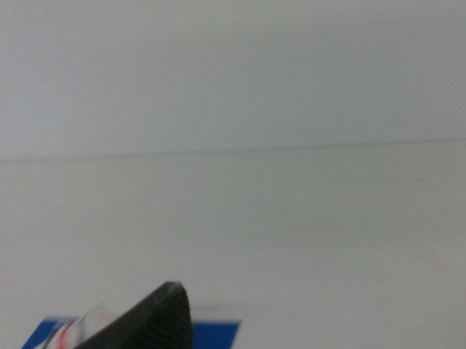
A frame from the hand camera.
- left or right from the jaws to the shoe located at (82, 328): left
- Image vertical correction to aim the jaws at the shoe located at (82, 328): down
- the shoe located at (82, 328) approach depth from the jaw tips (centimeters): 20.9
